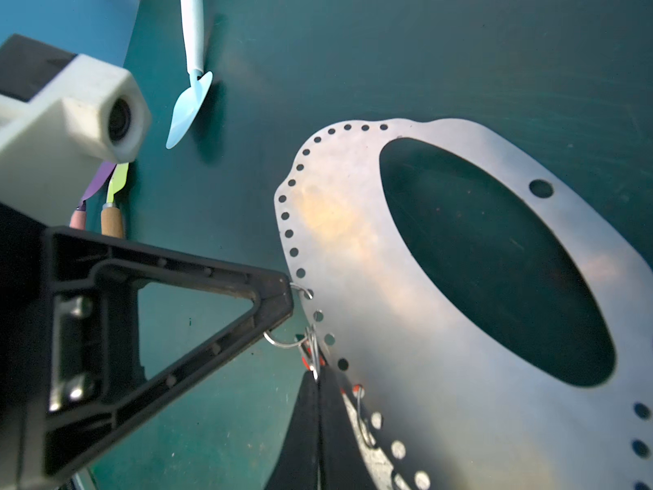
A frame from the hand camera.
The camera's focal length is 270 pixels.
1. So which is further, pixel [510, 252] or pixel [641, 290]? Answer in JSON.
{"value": "pixel [510, 252]"}
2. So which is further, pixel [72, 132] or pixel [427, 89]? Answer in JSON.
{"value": "pixel [427, 89]"}
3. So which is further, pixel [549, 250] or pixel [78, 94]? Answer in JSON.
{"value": "pixel [549, 250]"}
